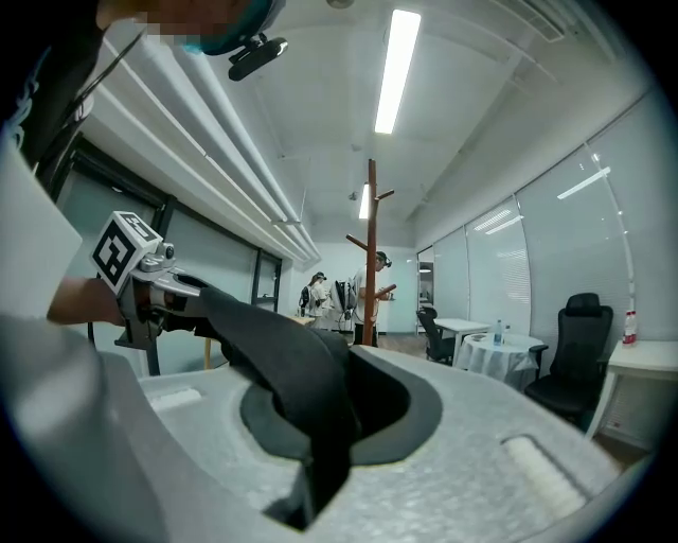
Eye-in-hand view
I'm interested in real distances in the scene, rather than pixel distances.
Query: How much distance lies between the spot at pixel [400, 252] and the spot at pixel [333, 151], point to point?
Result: around 3.35 metres
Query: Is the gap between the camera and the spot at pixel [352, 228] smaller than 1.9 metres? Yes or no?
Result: no
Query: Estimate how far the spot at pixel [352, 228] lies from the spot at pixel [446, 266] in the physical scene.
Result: around 2.80 metres
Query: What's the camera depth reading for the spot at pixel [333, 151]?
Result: around 2.28 metres
